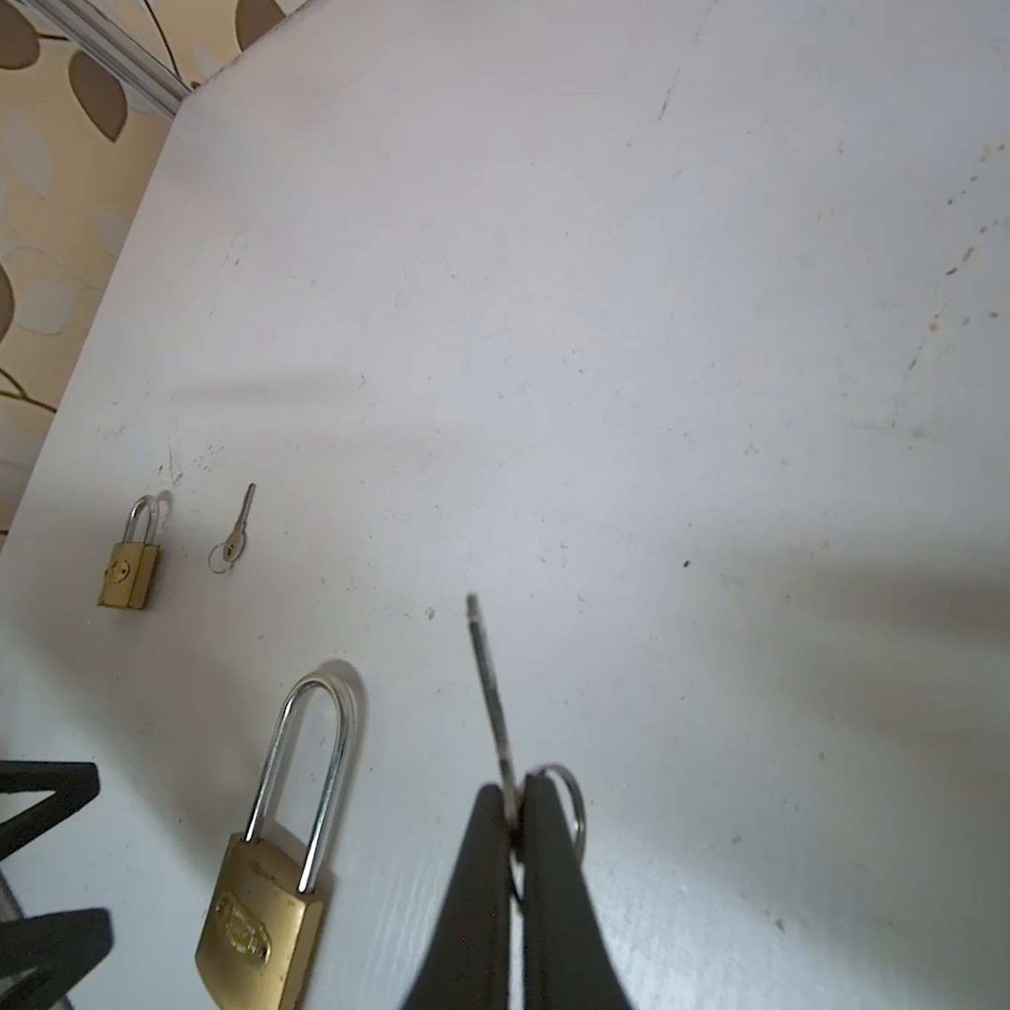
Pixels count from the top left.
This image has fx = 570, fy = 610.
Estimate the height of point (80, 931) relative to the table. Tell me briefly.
It's 68 millimetres up.
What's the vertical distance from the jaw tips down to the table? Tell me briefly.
The tips are 81 millimetres up.
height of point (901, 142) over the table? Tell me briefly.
It's 0 millimetres up.
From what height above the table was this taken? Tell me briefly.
It's 169 millimetres up.
